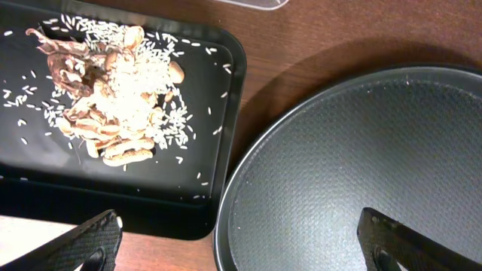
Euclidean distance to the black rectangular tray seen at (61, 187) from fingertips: 24 centimeters
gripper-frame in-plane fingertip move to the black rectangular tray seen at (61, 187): 19 centimeters left, then 9 centimeters down
